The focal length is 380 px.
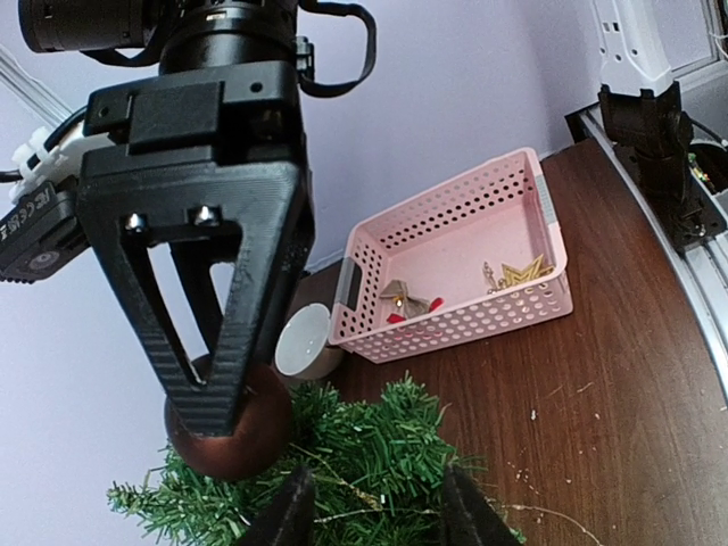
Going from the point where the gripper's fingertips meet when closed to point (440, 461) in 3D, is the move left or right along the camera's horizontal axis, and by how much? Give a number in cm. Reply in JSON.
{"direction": "right", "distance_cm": 3.2}

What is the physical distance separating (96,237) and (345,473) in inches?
6.36

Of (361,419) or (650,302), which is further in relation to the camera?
(650,302)

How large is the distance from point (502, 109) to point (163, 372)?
0.584 metres

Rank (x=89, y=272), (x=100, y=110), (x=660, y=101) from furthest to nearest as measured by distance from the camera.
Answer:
(x=89, y=272) > (x=660, y=101) > (x=100, y=110)

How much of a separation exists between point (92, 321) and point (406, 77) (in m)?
0.634

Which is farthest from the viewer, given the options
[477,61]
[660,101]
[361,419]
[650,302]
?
[477,61]

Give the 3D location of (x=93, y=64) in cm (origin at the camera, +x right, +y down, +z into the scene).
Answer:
(-49.5, -38.9, 47.3)

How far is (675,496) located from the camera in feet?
0.686

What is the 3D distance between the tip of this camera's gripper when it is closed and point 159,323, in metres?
0.074

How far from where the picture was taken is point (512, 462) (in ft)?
1.061

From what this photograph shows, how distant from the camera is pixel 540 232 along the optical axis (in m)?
0.451

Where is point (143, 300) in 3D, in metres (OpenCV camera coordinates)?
(-0.064, 0.005, 0.093)

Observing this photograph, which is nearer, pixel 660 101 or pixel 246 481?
pixel 246 481

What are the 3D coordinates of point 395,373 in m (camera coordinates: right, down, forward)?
(0.027, 0.114, 0.483)

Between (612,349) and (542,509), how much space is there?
0.537 feet

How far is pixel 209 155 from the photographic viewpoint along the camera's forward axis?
0.087 metres

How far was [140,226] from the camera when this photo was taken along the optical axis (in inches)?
3.48

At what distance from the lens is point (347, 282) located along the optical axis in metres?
0.528

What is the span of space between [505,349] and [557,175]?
267mm

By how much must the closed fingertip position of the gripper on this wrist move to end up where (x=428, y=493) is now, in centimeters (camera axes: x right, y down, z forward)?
(2.6, 5.0, 7.6)

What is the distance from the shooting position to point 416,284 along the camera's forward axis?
1.784 ft

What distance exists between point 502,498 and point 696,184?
0.397 m

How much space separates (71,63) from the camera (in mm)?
464

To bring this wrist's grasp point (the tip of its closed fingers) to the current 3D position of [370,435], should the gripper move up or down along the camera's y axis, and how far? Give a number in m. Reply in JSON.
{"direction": "down", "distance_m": 0.030}

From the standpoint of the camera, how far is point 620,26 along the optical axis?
22.7 centimetres

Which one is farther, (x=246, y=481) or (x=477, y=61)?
(x=477, y=61)
